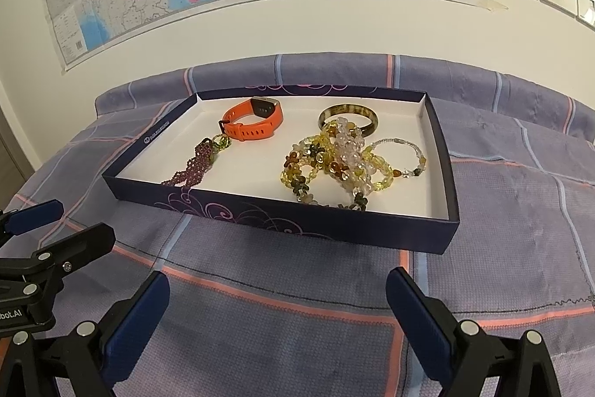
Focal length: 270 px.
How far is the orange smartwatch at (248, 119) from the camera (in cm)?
28.2
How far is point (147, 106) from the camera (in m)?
0.422
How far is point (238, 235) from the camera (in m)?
0.184
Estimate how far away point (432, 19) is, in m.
0.257
